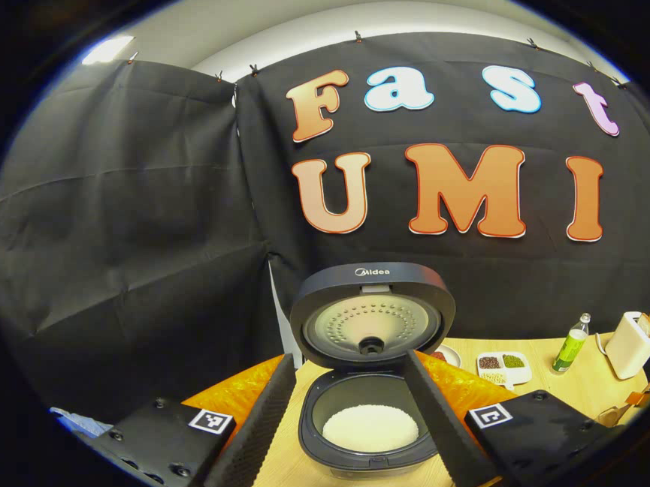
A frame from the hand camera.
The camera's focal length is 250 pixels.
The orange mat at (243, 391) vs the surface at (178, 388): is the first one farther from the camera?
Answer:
no
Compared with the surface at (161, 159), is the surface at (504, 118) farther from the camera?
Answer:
no
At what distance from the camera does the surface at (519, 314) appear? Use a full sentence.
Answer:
By my estimate, the surface at (519, 314) is 56.4 cm from the camera.
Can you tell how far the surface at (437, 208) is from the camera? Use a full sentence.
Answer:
The estimated depth of the surface at (437, 208) from the camera is 66.0 cm.
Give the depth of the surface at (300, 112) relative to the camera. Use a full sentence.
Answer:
The surface at (300, 112) is at a depth of 86.1 cm.
